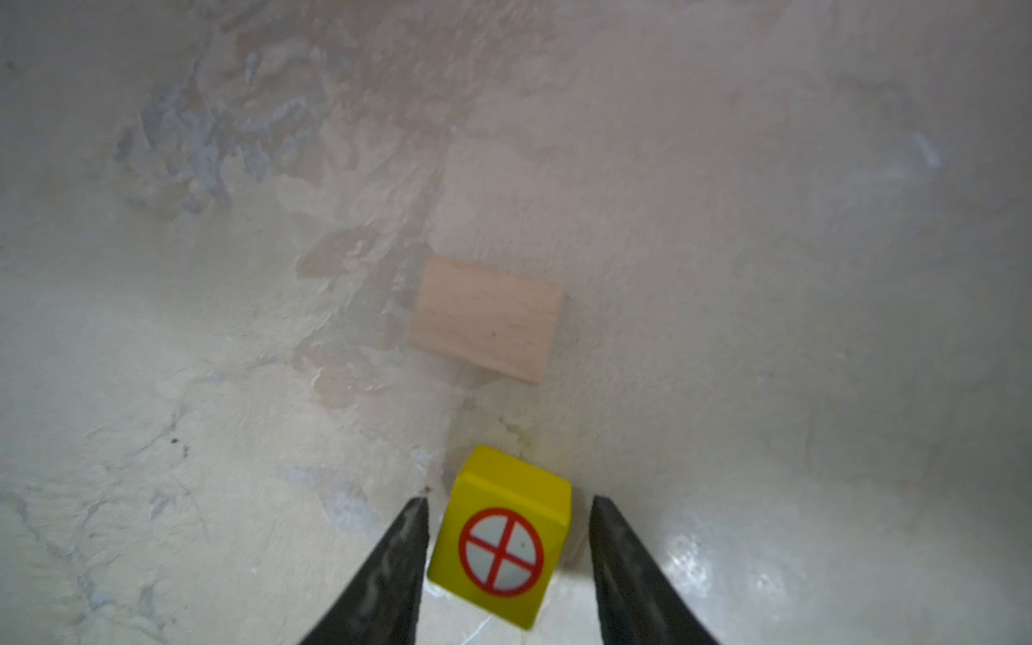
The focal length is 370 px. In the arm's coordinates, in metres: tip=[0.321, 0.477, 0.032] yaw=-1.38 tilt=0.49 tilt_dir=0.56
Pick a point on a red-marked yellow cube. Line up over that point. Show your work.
Red-marked yellow cube: at (502, 550)
Where the gripper would land: (506, 525)
Error right in the picture ≈ 0.001 m
Error up in the picture ≈ -0.001 m
Picture right, in the arm's axes = (cos(yaw), sin(yaw)) = (cos(-1.38), sin(-1.38)) = (0.190, -0.982)
Picture up, in the arm's axes = (-sin(yaw), cos(yaw)) = (0.982, 0.190)
Move = error right * picture right + error up * picture up = 0.001 * (0.190, -0.982) + (-0.001) * (0.982, 0.190) = (-0.001, -0.001) m
Goal = tip + move = (0.321, 0.477) + (-0.001, -0.001) = (0.320, 0.476) m
Distance to move = sqrt((-0.001)^2 + (-0.001)^2) = 0.001 m
Already lined up (within 0.02 m)? 0.001 < 0.02, so yes
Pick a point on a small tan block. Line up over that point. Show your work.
Small tan block: at (486, 319)
Where the gripper would land: (506, 525)
Error right in the picture ≈ 0.000 m
Error up in the picture ≈ 0.051 m
Picture right, in the arm's axes = (cos(yaw), sin(yaw)) = (cos(-1.38), sin(-1.38)) = (0.190, -0.982)
Picture up, in the arm's axes = (-sin(yaw), cos(yaw)) = (0.982, 0.190)
Move = error right * picture right + error up * picture up = 0.000 * (0.190, -0.982) + 0.051 * (0.982, 0.190) = (0.050, 0.010) m
Goal = tip + move = (0.321, 0.477) + (0.050, 0.010) = (0.371, 0.487) m
Distance to move = sqrt(0.050^2 + 0.010^2) = 0.051 m
Already lined up (within 0.02 m)? 0.051 >= 0.02, so no
